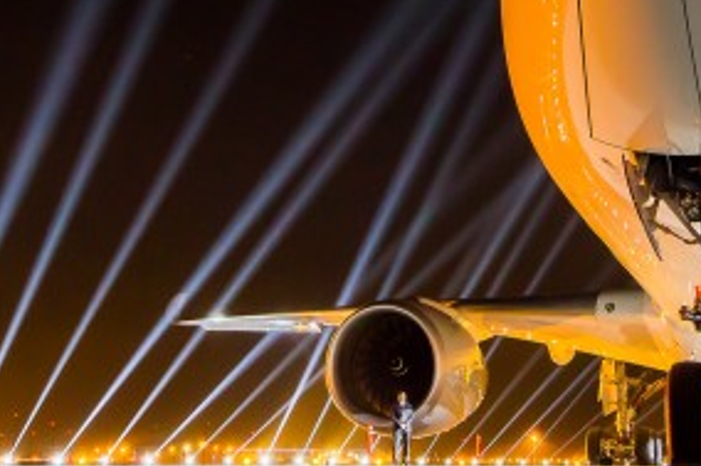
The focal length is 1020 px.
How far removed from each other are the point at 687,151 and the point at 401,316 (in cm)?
593

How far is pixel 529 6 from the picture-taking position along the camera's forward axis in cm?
566

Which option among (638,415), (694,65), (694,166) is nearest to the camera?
(694,65)

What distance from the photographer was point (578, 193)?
7225 mm

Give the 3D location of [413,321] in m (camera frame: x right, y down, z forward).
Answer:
(0.71, 0.96, 11.23)

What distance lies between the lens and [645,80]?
5.25 meters

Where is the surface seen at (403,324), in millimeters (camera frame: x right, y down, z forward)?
(611, 1010, 11480)

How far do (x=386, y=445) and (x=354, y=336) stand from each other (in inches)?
133

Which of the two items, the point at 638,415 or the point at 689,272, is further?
the point at 638,415

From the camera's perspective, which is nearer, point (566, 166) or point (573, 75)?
point (573, 75)

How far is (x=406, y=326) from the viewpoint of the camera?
37.7ft

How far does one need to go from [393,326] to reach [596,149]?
5.75 m

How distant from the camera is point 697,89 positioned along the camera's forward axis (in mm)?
5173

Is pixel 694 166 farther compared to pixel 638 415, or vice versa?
pixel 638 415

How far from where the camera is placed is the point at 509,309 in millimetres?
12469

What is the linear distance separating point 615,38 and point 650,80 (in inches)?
12.3

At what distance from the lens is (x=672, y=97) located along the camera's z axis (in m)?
5.28

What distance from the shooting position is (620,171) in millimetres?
6351

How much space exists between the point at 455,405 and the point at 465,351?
1.96 feet

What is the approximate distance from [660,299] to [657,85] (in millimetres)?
4089

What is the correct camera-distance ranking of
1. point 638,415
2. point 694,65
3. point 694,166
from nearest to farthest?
1. point 694,65
2. point 694,166
3. point 638,415

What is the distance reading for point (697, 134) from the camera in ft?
18.0

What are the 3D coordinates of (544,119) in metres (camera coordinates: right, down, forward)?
(1.25, -0.73, 6.45)
